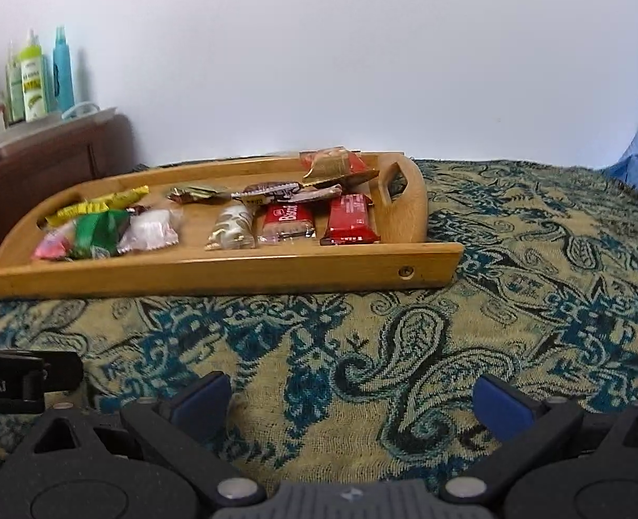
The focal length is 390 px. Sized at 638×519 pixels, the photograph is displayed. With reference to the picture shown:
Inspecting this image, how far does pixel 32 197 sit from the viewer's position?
45.6 centimetres

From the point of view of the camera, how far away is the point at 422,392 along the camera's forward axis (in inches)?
6.00

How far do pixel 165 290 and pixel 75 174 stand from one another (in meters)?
0.480

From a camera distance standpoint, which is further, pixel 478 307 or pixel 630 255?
pixel 630 255

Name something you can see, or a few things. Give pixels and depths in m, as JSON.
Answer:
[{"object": "wooden tray", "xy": [222, 270], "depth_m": 0.215}]

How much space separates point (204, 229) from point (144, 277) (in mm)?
88

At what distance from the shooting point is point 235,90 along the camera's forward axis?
24.67 inches

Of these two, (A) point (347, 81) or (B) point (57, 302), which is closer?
(B) point (57, 302)

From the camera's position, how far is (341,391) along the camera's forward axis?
0.519ft

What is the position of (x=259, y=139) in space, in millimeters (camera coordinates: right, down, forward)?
(-106, -210, 661)

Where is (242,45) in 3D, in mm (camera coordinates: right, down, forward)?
(-136, -364, 589)

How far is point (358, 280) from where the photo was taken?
214mm

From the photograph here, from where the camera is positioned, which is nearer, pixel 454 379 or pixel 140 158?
pixel 454 379

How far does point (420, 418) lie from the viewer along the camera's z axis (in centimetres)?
14.1

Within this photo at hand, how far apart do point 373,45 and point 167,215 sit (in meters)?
0.460

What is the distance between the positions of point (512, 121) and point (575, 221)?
13.67 inches

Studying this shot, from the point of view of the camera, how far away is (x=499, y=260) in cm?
23.9

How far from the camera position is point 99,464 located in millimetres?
57
